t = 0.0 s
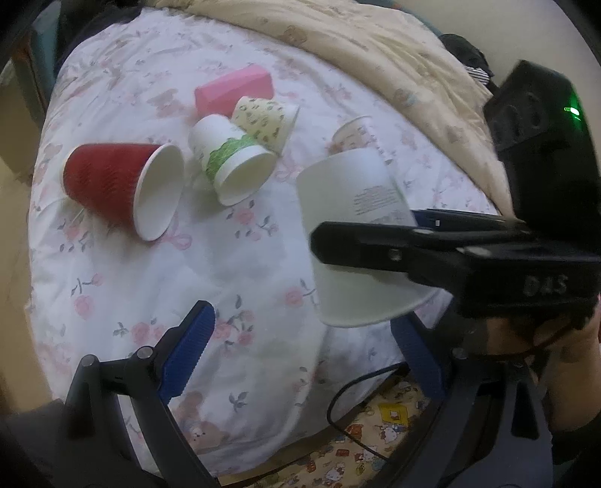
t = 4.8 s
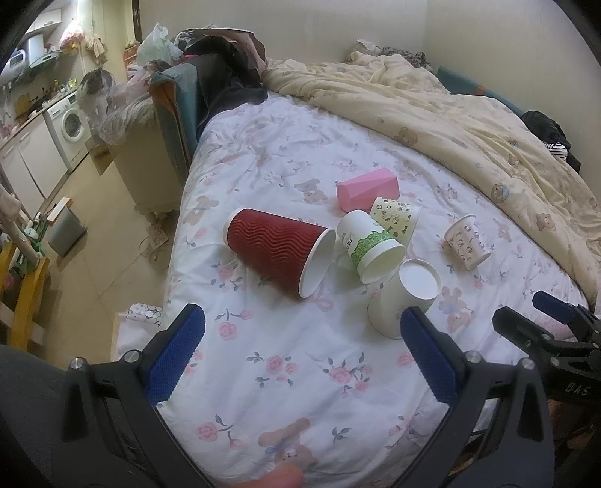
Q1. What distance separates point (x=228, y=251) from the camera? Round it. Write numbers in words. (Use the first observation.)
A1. Twenty-two centimetres.

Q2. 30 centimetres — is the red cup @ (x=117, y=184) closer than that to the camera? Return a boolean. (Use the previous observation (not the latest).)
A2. True

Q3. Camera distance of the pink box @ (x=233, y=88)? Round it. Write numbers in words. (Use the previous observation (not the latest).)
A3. Twenty-four centimetres.

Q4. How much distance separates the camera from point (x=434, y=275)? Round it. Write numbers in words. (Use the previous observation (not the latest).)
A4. Seven centimetres.

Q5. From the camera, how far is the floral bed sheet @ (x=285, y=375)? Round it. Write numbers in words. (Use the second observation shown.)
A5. Twenty-one centimetres.

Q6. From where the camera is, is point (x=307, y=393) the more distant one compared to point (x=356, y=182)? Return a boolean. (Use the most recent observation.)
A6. False

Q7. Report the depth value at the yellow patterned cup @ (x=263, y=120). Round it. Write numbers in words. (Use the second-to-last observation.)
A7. Twenty-three centimetres.

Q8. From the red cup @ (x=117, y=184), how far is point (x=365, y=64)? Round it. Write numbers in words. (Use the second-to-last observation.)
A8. Fifty centimetres.

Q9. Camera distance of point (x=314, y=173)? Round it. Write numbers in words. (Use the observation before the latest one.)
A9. Eleven centimetres.

